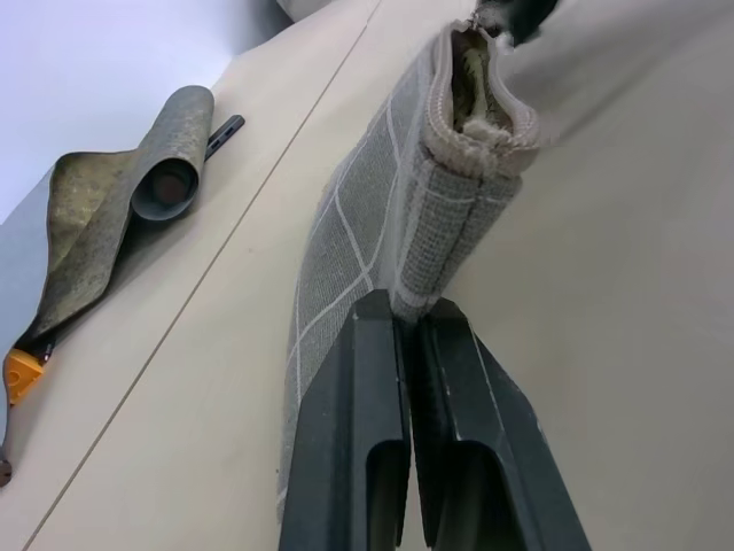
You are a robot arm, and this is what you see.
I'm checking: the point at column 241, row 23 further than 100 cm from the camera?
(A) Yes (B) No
(B)
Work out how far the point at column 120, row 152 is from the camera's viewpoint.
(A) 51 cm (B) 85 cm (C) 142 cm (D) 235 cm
(A)
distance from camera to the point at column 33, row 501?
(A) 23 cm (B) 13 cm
(A)
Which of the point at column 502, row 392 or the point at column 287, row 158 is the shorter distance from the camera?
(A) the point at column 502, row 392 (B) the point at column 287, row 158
(A)
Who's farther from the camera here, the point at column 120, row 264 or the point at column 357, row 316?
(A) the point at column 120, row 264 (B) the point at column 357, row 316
(A)
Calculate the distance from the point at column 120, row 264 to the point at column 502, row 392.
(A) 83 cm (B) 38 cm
(B)
